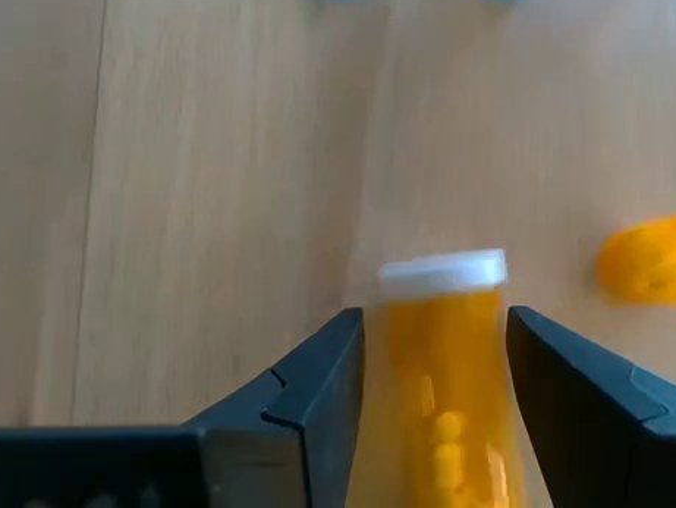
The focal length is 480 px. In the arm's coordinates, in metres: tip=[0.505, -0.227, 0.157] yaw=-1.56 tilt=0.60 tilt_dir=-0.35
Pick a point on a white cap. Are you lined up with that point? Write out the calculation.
White cap: pixel (433, 275)
Going straight down, the gripper lands at: (443, 324)
Gap right in the image ≈ -0.004 m
Gap up in the image ≈ 0.011 m
Image right, in the arm's axes = (cos(yaw), sin(yaw)) = (cos(-1.56), sin(-1.56)) = (0.011, -1.000)
Image up, in the arm's axes = (-sin(yaw), cos(yaw)) = (1.000, 0.011)
Move = gap right × image right + gap up × image up = -0.004 × (0.011, -1.000) + 0.011 × (1.000, 0.011) = (0.011, 0.004) m
New position = tip + move = (0.505, -0.227) + (0.011, 0.004) = (0.516, -0.223) m
Length of the move = √(0.011² + 0.004²) = 0.012 m
Lined up (within 0.02 m)? 0.012 < 0.02, so yes
